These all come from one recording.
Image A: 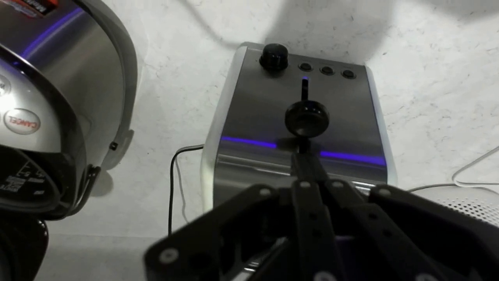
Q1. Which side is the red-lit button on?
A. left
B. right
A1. A

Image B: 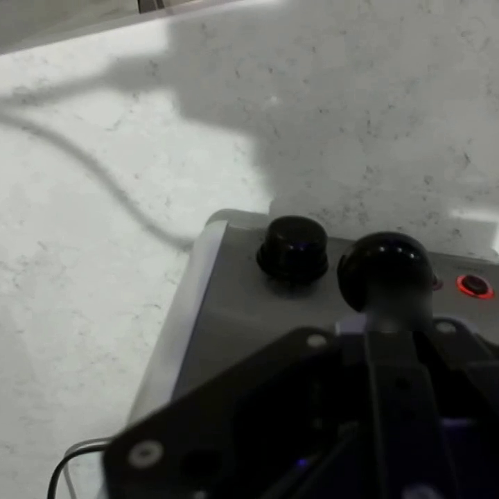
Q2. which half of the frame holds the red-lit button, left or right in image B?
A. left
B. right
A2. B

